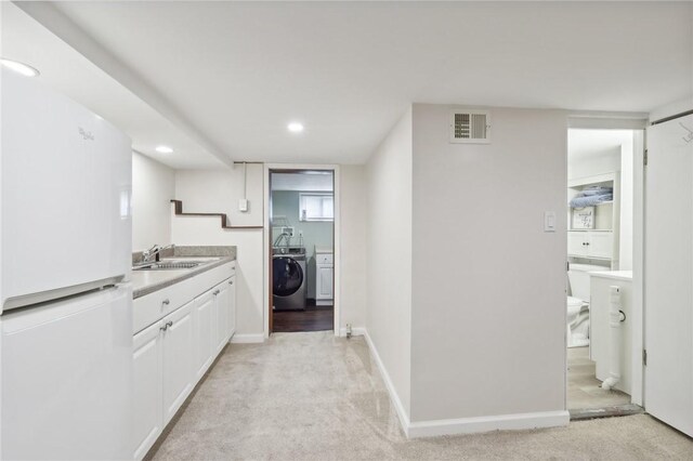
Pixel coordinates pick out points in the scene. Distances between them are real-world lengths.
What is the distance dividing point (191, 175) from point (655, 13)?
377cm

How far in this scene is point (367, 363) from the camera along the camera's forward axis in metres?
2.99

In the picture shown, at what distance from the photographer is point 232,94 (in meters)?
1.80

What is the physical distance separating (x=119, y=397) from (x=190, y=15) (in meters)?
1.38

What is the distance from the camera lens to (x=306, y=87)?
170cm

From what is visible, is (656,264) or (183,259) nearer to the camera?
(656,264)

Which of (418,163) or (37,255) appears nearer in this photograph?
(37,255)

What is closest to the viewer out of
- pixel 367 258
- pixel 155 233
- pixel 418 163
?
pixel 418 163

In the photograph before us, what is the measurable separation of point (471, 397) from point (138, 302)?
1958 mm

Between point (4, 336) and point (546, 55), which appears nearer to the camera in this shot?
point (4, 336)

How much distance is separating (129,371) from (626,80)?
266cm

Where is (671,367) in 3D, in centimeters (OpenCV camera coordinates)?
(204, 86, 201)

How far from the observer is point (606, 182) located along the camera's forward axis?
370 cm

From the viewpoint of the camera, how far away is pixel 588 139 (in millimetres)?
3035

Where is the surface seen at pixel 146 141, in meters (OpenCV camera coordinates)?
(-1.51, -0.68, 2.42)

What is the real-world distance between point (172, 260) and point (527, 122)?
10.4 feet

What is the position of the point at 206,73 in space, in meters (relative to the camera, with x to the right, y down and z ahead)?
(-0.68, -0.77, 1.55)

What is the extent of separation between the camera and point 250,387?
2.50 metres

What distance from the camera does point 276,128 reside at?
240cm

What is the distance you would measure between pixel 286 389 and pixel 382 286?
1.12 m

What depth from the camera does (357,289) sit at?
3.80 m

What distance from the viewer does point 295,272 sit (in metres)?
5.03

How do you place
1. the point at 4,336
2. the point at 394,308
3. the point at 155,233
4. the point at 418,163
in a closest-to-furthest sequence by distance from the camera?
the point at 4,336
the point at 418,163
the point at 394,308
the point at 155,233
